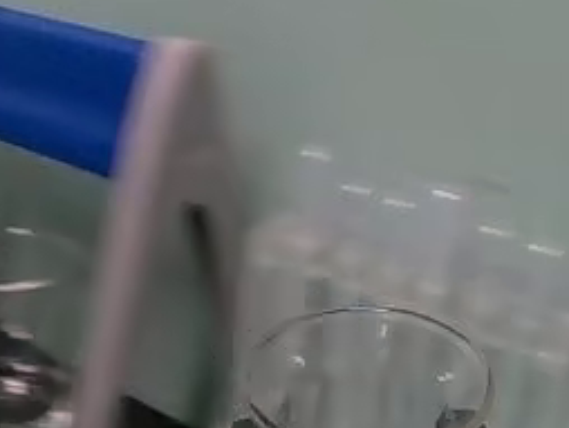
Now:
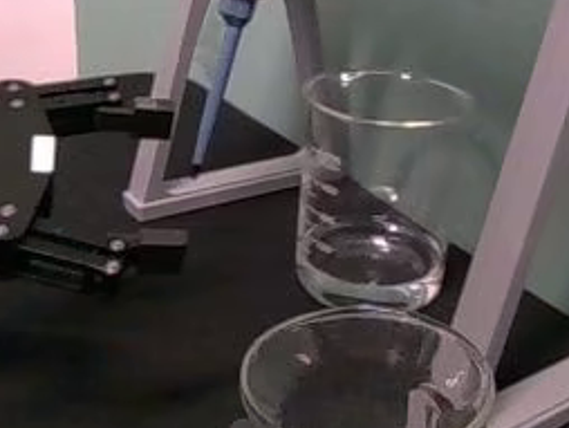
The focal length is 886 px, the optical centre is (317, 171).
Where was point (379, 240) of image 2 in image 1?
[11, 382]
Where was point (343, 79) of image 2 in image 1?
out of view
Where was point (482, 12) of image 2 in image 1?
hidden
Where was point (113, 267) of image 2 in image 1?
out of view
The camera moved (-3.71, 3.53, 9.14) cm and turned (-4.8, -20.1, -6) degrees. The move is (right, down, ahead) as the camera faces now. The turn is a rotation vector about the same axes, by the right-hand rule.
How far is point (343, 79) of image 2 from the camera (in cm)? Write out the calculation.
In image 1: out of view, so can't triangulate
Estimated depth ≈ 52.4 cm
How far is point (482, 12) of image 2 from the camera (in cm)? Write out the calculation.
In image 1: hidden, so can't triangulate
Estimated depth ≈ 52.7 cm
